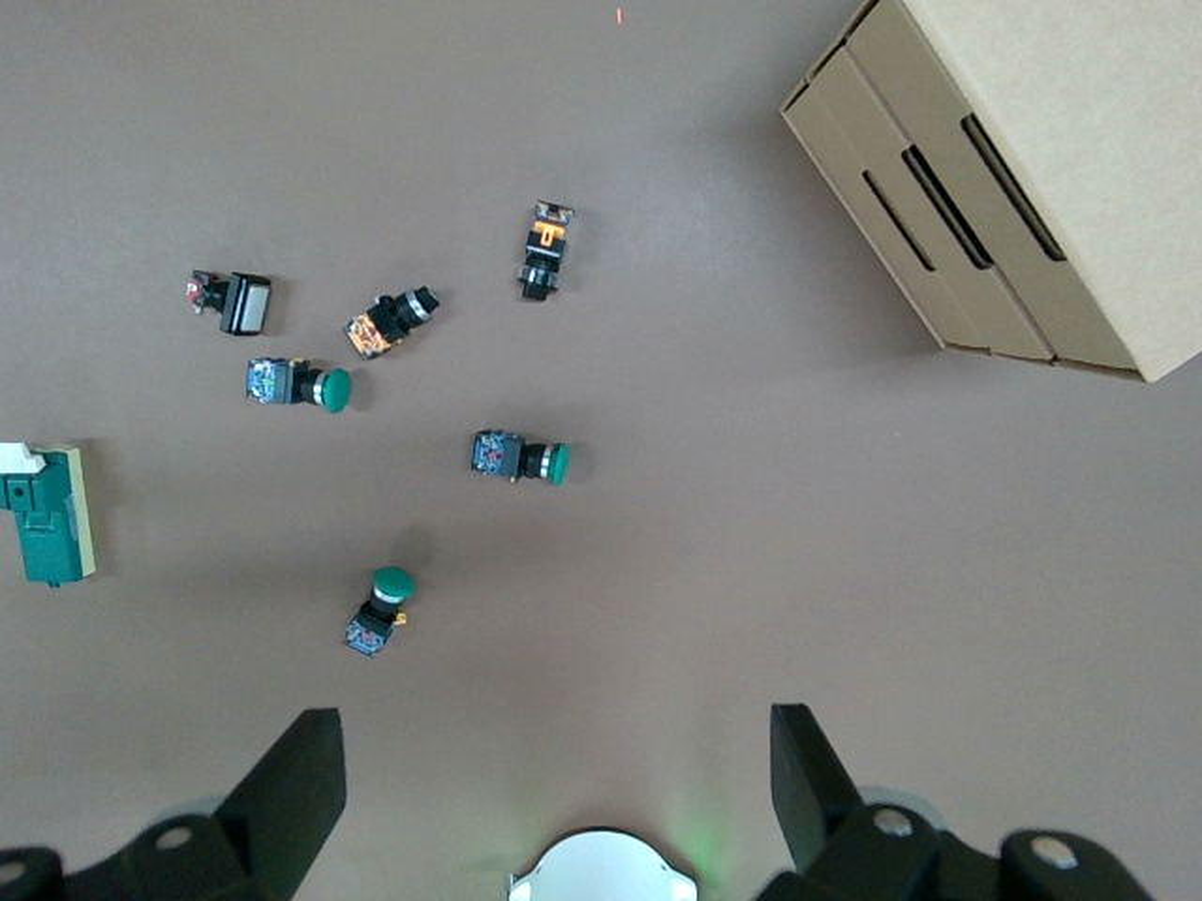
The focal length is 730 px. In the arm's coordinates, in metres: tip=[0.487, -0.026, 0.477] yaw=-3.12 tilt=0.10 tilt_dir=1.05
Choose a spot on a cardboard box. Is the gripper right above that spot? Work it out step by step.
Cardboard box: at (1007, 145)
Going straight down, the gripper lands at: (614, 413)
Gap right in the picture ≈ 0.200 m
Gap up in the picture ≈ 0.166 m
Picture right, in the arm's axes = (cos(yaw), sin(yaw)) = (cos(-3.12), sin(-3.12)) = (-1.000, -0.022)
Picture up, in the arm's axes = (-sin(yaw), cos(yaw)) = (0.022, -1.000)
Move = gap right × picture right + gap up × picture up = 0.200 × (-1.000, -0.022) + 0.166 × (0.022, -1.000) = (-0.196, -0.170) m
Goal = tip + move = (0.487, -0.026) + (-0.196, -0.170) = (0.291, -0.196) m
Distance to move = √((-0.196)² + (-0.170)²) = 0.259 m
Lined up (within 0.02 m)? 0.259 ≥ 0.02, so no
